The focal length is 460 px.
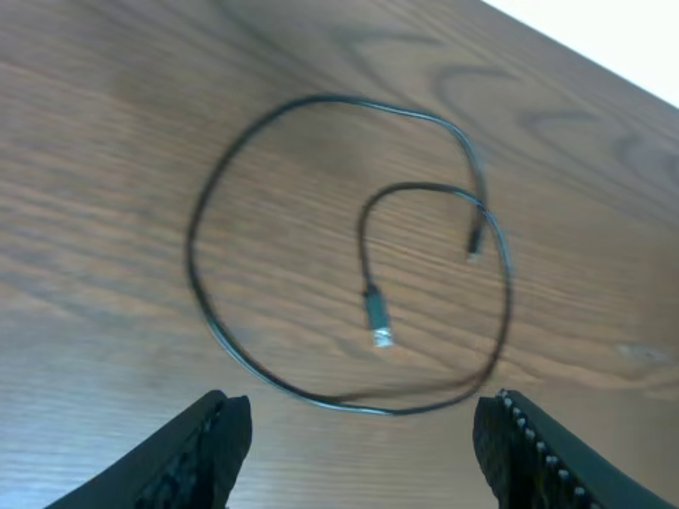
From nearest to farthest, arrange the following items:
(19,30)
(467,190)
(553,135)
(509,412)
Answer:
(509,412) < (19,30) < (467,190) < (553,135)

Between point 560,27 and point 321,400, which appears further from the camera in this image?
point 560,27

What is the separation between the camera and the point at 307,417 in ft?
1.072

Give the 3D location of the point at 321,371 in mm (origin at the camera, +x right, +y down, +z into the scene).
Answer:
(-12, 85, 335)

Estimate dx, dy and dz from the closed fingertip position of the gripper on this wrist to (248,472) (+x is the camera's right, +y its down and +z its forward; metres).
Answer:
(-0.021, 0.006, -0.011)

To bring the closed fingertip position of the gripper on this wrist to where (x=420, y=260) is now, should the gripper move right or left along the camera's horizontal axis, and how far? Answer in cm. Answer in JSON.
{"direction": "right", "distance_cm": 6.3}

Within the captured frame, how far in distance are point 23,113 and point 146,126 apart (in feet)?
0.221

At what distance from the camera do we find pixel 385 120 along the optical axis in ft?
1.248

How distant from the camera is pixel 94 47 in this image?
0.303 m

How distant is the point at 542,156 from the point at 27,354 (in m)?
0.446

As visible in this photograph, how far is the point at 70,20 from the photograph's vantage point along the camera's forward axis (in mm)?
300

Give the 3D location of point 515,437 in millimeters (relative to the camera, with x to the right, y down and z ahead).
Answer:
(29, 30, 73)

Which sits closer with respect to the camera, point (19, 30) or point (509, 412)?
point (509, 412)

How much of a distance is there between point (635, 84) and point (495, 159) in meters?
0.250

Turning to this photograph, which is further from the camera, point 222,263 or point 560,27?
point 560,27

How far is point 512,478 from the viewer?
0.211 ft

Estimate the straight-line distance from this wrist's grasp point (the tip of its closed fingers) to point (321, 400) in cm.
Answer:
24.8

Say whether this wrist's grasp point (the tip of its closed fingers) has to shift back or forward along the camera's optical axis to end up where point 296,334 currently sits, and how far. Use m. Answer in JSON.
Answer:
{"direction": "forward", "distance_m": 0.236}

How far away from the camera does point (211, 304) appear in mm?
312

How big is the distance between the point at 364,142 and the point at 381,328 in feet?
0.490

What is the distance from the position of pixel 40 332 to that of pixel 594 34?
54.8cm

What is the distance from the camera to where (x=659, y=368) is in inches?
18.72

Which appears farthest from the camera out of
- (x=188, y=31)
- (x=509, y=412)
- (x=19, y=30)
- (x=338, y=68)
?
(x=338, y=68)

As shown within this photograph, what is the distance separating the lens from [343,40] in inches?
14.74

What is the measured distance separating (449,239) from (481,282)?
4.9 centimetres

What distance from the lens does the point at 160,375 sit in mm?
295

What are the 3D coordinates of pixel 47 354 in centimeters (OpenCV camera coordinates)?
(-16.9, 5.8, 27.5)
